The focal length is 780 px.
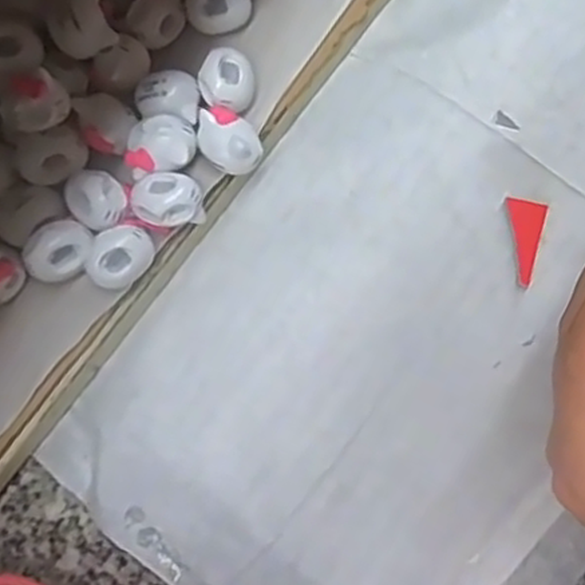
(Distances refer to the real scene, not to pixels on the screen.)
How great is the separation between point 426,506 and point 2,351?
17.4 centimetres

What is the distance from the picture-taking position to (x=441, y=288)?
0.988ft

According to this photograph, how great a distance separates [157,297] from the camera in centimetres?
32.9

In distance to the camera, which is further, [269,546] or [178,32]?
[178,32]

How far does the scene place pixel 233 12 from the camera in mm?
319

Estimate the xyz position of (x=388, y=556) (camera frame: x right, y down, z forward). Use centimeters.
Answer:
(3.6, 9.7, 28.8)

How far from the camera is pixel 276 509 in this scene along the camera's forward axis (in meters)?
0.301

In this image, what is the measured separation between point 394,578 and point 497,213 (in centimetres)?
14.4

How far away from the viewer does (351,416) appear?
0.984ft

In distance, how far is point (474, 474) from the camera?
28.5cm

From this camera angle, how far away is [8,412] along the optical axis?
0.315 m

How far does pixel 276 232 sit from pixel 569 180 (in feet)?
0.397

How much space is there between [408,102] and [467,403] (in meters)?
0.126

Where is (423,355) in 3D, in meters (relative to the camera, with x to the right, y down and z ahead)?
(0.051, 0.024, 0.298)

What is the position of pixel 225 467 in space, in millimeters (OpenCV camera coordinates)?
(-24, 67, 308)

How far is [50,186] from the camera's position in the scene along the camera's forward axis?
319 mm

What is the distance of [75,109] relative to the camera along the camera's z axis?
316 mm

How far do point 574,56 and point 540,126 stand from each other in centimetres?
3.6

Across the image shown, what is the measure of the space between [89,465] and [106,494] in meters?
0.015
